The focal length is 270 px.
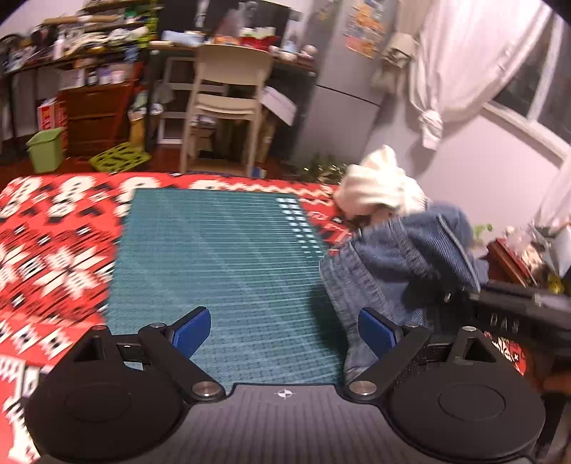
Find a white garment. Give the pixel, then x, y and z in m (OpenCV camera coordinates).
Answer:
(378, 186), at (0.151, -0.102, 0.403)

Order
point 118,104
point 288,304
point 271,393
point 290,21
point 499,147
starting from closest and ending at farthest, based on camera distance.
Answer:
point 271,393 < point 288,304 < point 499,147 < point 118,104 < point 290,21

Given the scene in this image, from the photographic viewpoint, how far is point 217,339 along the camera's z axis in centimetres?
25.0

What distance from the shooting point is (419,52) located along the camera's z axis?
1104 millimetres

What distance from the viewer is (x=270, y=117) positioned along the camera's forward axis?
1559mm

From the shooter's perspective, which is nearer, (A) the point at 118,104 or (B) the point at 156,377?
(B) the point at 156,377

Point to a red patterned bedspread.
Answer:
[43, 250]

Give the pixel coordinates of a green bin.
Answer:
[44, 149]

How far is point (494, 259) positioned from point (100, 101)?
2.12 metres

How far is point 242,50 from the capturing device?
34.59 inches

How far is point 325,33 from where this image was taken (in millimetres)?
1225

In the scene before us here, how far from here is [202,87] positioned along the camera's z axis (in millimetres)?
1502

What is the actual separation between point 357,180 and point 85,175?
0.51 m

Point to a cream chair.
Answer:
(228, 96)

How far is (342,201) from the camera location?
47.1 centimetres

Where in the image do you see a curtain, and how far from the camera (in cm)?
(464,64), 87.3 cm

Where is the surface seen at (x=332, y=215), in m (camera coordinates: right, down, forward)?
(0.088, -0.063, 0.492)

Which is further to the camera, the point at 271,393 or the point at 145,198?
the point at 145,198

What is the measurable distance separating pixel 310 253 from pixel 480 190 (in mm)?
1184

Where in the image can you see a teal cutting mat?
(221, 271)

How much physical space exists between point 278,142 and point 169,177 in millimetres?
1472

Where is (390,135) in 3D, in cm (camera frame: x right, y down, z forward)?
(71.8, -78.0, 160.0)

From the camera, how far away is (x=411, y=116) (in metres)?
1.40
